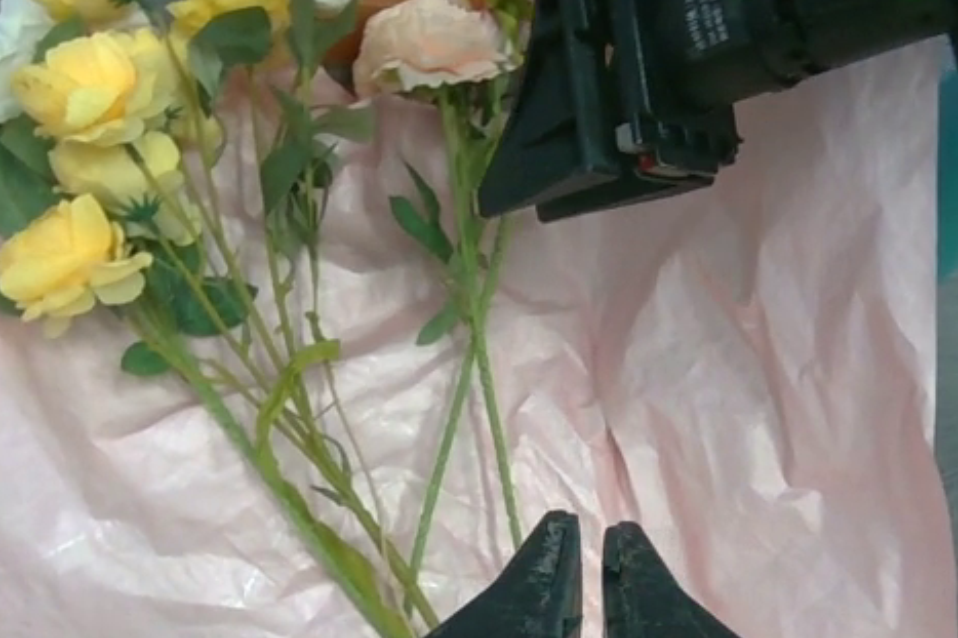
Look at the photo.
Hey, is the pink paper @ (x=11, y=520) within 200 mm of your fingertips right now?
no

